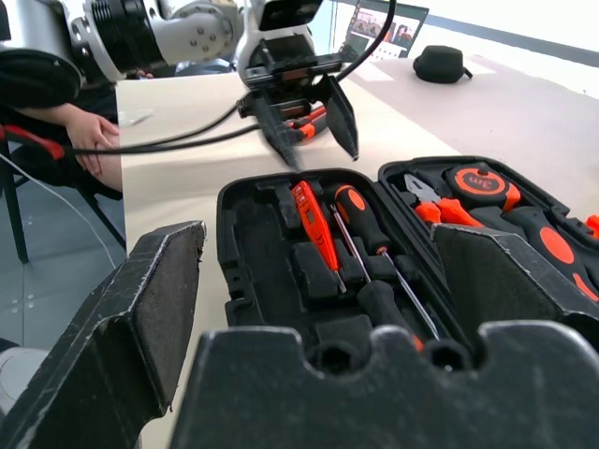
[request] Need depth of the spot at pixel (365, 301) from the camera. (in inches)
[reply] 9.5 inches
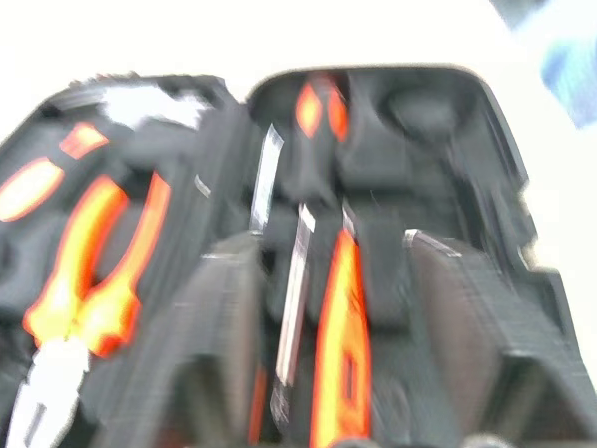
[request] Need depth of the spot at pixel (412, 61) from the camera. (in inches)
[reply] 10.9 inches
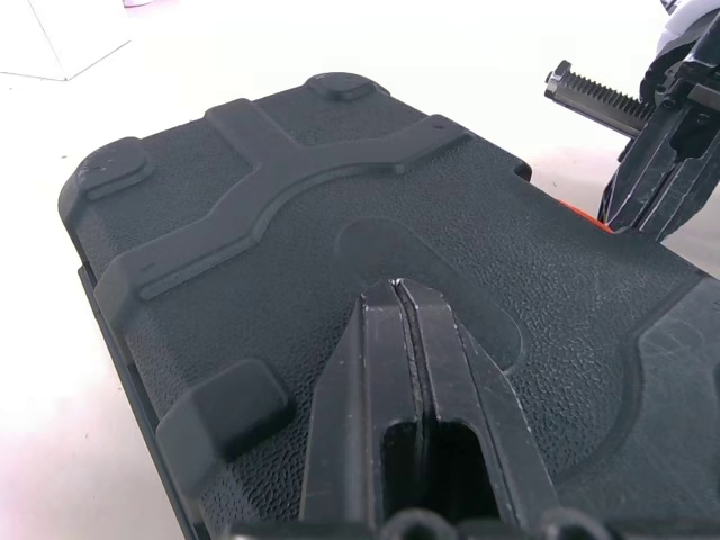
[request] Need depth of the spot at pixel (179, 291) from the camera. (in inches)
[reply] 4.5 inches
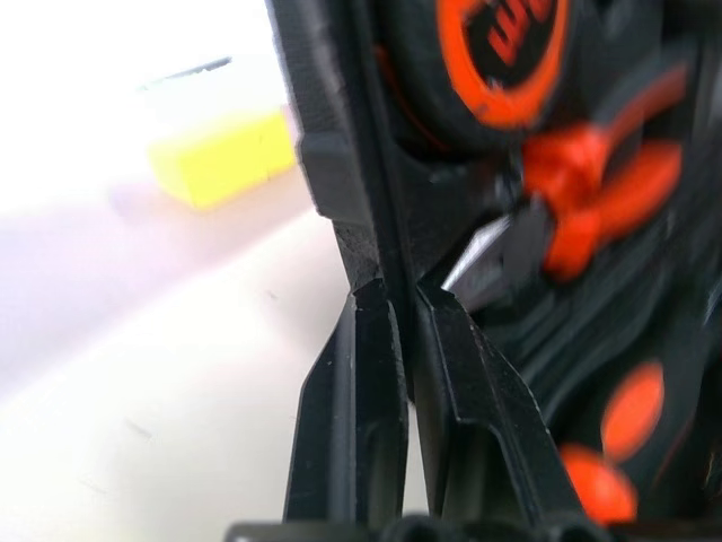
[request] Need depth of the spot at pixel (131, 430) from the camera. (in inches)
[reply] 7.1 inches
